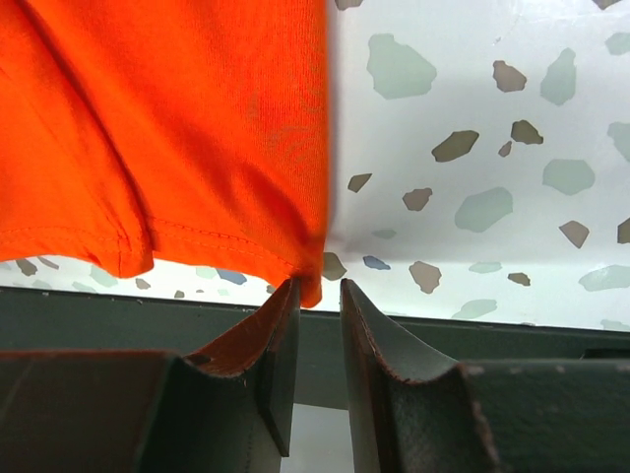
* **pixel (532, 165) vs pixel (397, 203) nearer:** pixel (532, 165)
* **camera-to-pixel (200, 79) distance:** 4 in
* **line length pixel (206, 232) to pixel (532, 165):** 5 in
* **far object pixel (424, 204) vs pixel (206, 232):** pixel (206, 232)
